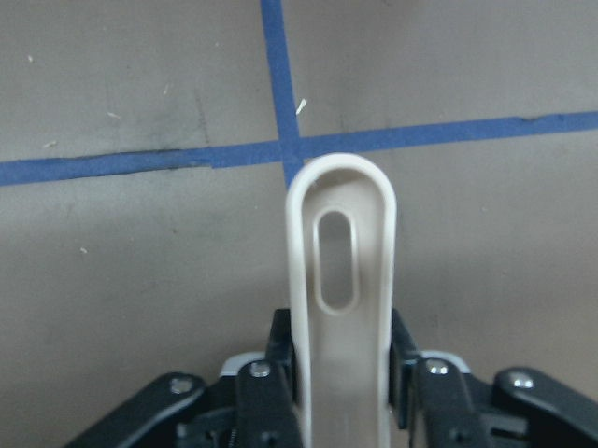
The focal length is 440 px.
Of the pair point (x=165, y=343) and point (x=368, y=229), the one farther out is point (x=165, y=343).
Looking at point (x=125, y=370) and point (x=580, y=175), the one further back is point (x=580, y=175).
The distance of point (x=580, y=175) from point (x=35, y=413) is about 11 inches.
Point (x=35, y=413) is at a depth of 7 inches.
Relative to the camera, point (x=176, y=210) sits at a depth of 8 inches.
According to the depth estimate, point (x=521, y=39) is 9 inches from the camera.
